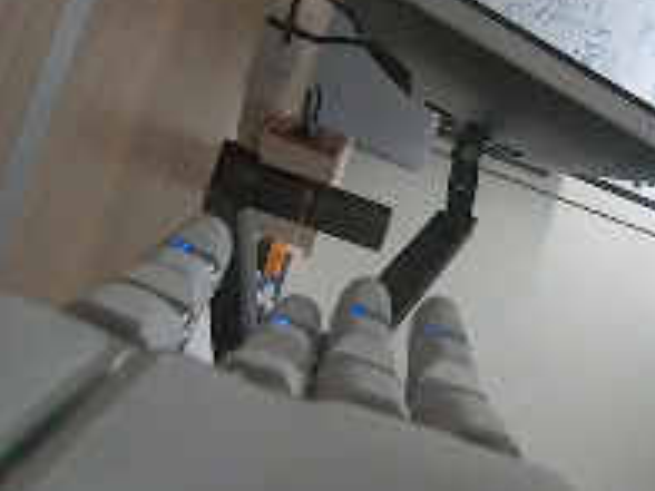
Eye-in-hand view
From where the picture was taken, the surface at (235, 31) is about 47.7 cm away.
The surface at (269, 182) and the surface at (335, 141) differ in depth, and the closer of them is the surface at (269, 182).
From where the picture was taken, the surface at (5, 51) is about 25.3 cm away.
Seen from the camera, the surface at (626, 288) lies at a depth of 217.9 cm.
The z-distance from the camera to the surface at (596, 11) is 193.4 cm.
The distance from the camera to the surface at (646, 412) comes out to 217.9 cm.
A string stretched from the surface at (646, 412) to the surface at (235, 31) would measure 209.4 cm.
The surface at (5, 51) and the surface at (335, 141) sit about 84.2 cm from each other.
